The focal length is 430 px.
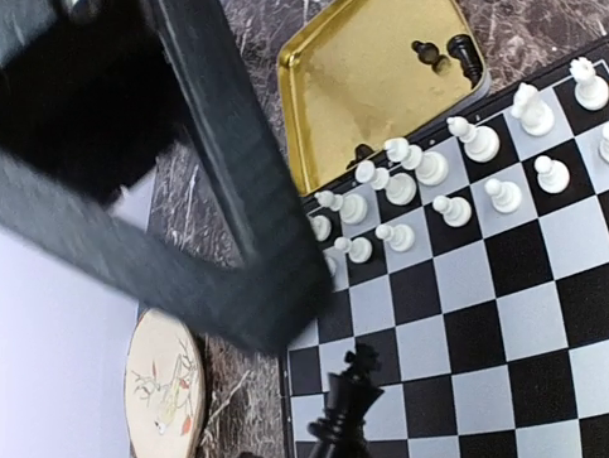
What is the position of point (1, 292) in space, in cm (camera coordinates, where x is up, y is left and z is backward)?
(-8.1, 39.9, -47.1)

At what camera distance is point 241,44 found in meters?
0.502

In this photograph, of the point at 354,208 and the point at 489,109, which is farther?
the point at 354,208

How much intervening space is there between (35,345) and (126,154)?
1.739 feet

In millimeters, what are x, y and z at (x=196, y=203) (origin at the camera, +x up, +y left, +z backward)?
(30, 126, -495)

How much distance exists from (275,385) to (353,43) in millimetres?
287

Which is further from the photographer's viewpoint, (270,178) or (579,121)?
(579,121)

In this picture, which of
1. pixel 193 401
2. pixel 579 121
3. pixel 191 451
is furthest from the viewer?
pixel 193 401

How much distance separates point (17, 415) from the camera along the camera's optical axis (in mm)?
451

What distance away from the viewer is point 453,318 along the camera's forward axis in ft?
0.695

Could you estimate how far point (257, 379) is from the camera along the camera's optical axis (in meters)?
0.345

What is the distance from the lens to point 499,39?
238 millimetres

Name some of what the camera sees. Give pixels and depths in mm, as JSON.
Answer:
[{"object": "yellow tray", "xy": [368, 73], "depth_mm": 320}, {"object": "board", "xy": [559, 313], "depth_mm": 171}]

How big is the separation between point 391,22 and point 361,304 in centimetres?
21.8

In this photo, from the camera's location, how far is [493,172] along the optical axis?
21.1 cm

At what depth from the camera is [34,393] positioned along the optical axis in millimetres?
474

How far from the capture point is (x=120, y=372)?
0.564 metres

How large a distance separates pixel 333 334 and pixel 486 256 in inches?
4.43
